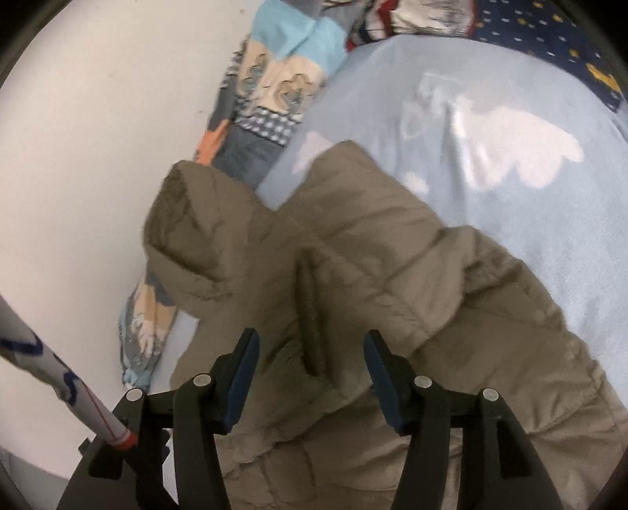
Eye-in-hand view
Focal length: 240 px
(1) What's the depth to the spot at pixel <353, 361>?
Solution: 13.6 cm.
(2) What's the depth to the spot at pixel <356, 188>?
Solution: 16.5 cm.
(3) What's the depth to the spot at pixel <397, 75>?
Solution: 25.9 cm.
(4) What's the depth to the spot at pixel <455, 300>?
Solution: 10.4 cm.
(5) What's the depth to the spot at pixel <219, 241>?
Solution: 33.5 cm.
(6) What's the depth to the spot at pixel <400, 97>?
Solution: 23.9 cm.
